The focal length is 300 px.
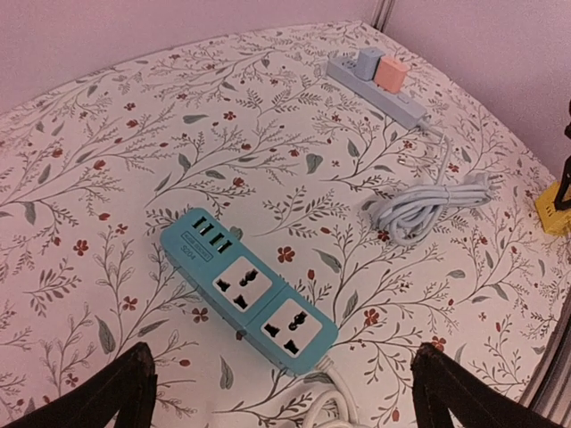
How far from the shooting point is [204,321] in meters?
0.231

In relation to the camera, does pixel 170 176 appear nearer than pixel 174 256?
No

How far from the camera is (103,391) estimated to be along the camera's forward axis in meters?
0.061

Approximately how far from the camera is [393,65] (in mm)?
383

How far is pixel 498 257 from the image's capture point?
0.304 metres

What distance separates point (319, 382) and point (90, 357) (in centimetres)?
18.9

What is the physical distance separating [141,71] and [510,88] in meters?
0.715

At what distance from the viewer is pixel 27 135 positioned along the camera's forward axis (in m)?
0.316

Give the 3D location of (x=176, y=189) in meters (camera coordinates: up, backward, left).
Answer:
(0.020, -0.299, 0.109)

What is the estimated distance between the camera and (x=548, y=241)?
333mm

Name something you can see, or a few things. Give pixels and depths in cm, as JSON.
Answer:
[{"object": "pink plug", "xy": [391, 74], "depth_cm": 39.3}, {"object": "blue plug", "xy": [367, 64], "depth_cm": 39.9}]

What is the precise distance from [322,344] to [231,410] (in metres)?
0.087

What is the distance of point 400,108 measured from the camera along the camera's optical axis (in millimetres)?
398

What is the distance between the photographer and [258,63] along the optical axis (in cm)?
45.6

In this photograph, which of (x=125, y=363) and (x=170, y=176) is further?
(x=170, y=176)

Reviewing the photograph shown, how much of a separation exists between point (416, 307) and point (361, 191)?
138 millimetres

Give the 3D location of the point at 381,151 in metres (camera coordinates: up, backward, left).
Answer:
(0.075, -0.374, -0.127)

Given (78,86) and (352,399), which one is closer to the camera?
(352,399)
